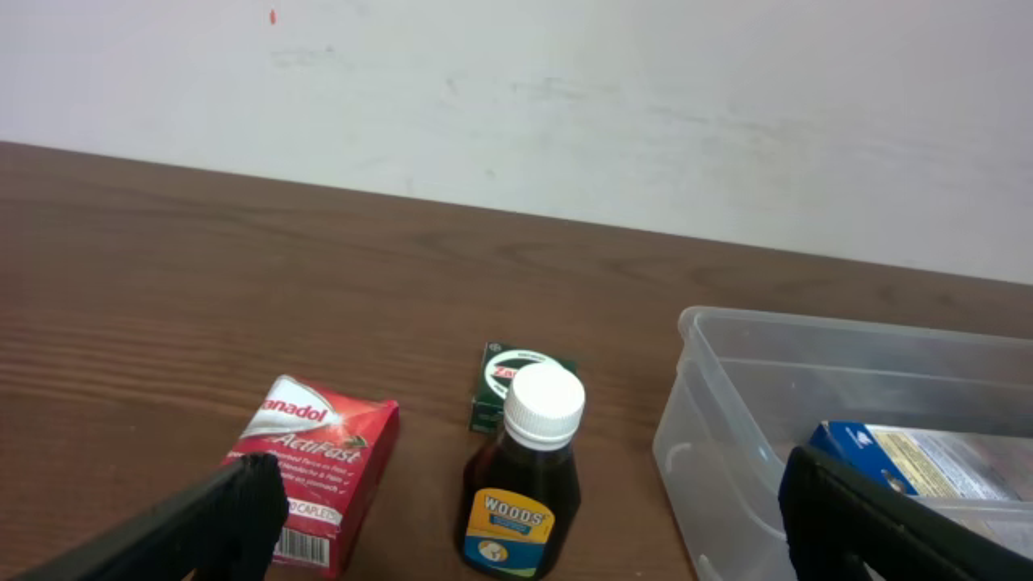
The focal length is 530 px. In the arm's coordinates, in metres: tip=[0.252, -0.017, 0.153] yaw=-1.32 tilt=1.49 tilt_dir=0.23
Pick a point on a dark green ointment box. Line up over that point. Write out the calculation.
Dark green ointment box: pixel (507, 357)
Where the gripper would land: below the picture
Offset right in the picture ≈ 0.017 m
Offset up in the picture ≈ 0.208 m
Picture right, in the arm's axes = (cos(yaw), sin(yaw)) = (cos(-1.32), sin(-1.32)) = (0.248, -0.969)
Picture up, in the arm's axes = (-sin(yaw), cos(yaw)) = (0.969, 0.248)
Move = offset right × picture right + offset up × picture up = 0.017 × (0.248, -0.969) + 0.208 × (0.969, 0.248) = (0.206, 0.035) m
Target = tip + move = (0.252, -0.017) + (0.206, 0.035) = (0.458, 0.018) m
Length of the move = √(0.206² + 0.035²) = 0.209 m
Lined up before the move (within 0.02 m)? 0.209 ≥ 0.02, so no
